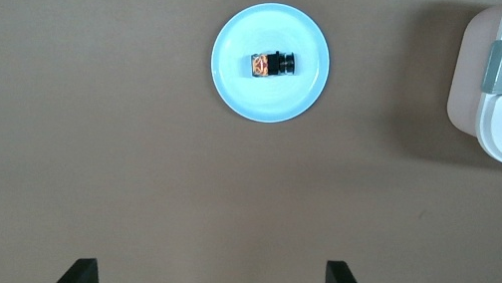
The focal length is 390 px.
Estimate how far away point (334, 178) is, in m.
0.66
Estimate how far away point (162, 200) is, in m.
0.68
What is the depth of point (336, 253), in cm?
68.7
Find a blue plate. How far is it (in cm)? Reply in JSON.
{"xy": [241, 93], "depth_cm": 62.9}
